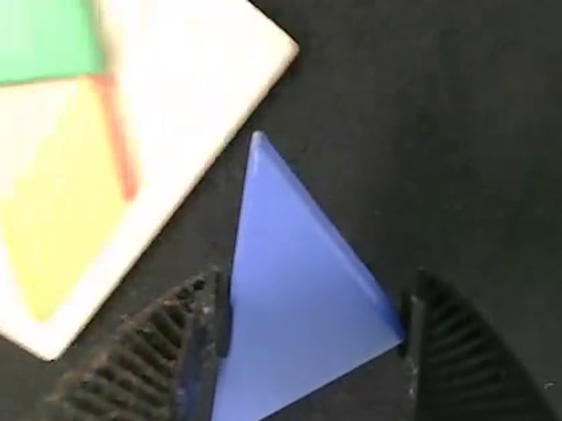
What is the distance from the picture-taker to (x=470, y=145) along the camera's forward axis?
0.17 metres

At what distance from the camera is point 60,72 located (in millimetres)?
159

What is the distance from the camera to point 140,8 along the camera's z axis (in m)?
0.15

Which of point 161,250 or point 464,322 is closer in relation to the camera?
point 464,322

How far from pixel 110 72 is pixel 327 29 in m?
0.06

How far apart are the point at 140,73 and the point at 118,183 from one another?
0.103ft

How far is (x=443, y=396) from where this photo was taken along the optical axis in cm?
9.5

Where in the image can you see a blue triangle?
(294, 292)

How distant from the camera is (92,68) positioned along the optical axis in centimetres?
15.9

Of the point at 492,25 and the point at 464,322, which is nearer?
the point at 464,322

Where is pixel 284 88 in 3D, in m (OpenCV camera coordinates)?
(0.001, -0.033, 0.162)

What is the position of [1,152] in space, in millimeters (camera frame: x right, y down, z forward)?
(-77, -16, 167)

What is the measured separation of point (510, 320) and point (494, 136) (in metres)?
0.06

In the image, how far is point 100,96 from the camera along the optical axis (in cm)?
16.2

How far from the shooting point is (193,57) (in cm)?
15.8

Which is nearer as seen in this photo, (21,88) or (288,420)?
(21,88)

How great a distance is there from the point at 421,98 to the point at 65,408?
0.386 ft

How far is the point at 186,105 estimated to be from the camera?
6.40 inches
